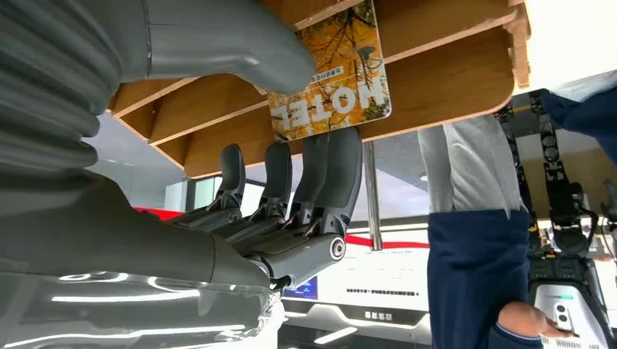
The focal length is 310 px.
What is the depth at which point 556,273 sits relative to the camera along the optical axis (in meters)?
1.15

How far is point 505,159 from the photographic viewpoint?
3.087 ft

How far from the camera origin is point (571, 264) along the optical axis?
115.4cm

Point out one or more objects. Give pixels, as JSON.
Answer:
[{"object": "card", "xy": [330, 73]}]

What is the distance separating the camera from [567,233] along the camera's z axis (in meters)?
1.20
